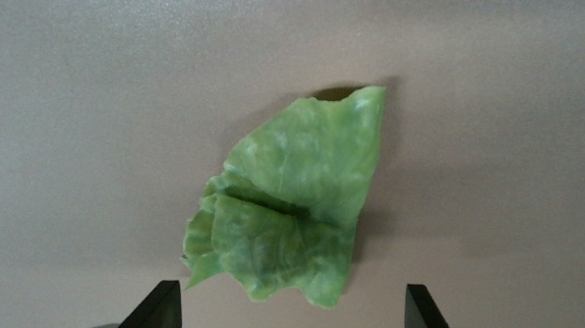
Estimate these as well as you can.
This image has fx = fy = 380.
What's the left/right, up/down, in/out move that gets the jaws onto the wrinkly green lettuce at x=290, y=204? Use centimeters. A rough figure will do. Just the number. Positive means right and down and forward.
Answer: (0, -4, 1)
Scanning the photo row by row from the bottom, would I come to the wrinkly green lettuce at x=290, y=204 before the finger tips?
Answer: no
